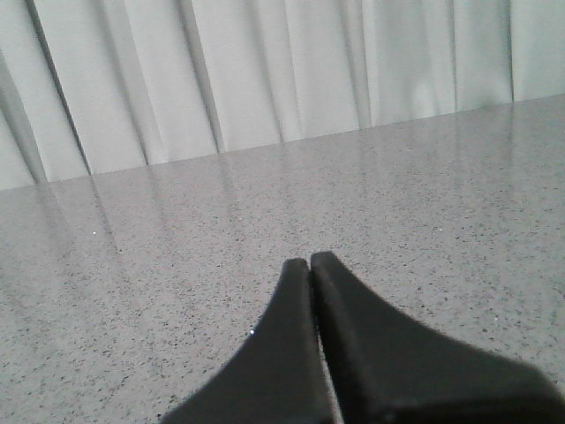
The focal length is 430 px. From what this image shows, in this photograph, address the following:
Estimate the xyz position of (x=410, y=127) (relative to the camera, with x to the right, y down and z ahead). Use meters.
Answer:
(0.225, -0.107, 0.712)

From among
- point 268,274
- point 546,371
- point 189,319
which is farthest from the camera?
point 268,274

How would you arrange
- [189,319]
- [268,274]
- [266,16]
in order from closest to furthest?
[189,319]
[268,274]
[266,16]

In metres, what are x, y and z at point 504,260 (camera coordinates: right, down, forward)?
(0.174, 0.050, 0.329)

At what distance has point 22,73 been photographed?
0.709 metres

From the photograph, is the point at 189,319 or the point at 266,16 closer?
the point at 189,319

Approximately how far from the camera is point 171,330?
1.047 ft

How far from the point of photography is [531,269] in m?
0.314

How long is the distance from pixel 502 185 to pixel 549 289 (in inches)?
7.45

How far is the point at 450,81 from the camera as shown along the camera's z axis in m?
0.721

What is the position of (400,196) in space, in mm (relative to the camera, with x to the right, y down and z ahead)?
(138, 4, 473)

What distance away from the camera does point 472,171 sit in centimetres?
50.7

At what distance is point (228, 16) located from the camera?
679 millimetres

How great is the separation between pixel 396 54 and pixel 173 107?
1.228 feet

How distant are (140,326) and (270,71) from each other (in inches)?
19.94

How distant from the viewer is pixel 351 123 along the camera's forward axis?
0.740 meters

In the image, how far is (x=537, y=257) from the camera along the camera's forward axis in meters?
0.327

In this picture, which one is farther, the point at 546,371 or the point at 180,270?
the point at 180,270

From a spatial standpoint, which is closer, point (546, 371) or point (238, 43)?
point (546, 371)

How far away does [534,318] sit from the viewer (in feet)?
0.878

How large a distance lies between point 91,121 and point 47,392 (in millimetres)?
546

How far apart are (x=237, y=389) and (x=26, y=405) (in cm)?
28.0

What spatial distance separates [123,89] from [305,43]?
30.9cm
